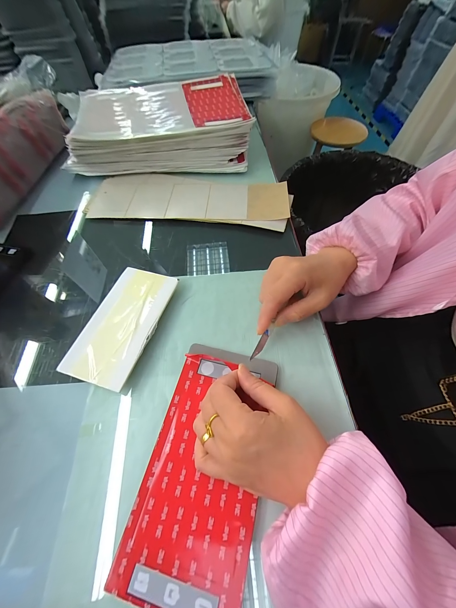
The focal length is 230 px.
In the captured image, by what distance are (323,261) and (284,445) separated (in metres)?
0.18

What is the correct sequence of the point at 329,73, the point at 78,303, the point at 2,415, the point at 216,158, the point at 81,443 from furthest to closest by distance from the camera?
the point at 329,73, the point at 78,303, the point at 216,158, the point at 2,415, the point at 81,443

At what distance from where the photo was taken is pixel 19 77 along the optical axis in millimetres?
450

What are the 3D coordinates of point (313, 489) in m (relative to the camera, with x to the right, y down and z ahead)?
(0.054, 0.116, 0.142)

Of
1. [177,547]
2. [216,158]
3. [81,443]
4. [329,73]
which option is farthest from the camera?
[329,73]

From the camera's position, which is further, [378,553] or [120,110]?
[120,110]

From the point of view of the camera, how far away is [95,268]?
47.12 inches

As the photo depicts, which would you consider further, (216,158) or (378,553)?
(216,158)

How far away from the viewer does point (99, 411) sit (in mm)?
236

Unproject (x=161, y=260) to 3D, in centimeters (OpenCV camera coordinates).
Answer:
(-9.8, -6.4, 33.6)

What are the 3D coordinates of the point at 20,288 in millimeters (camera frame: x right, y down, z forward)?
(-336, -26, 368)

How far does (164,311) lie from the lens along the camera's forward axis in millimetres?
285

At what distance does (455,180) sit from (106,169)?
526mm

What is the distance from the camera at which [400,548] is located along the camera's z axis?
125mm

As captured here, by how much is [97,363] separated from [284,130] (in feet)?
4.87

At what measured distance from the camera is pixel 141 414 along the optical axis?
235 mm

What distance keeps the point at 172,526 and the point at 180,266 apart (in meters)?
0.28

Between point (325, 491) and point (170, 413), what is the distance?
0.15 metres

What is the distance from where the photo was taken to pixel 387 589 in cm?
11.9

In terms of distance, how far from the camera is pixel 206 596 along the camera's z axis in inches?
6.54

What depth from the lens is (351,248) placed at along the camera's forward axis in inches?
10.62

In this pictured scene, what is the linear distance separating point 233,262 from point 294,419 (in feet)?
0.91

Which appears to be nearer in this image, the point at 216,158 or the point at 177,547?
the point at 177,547
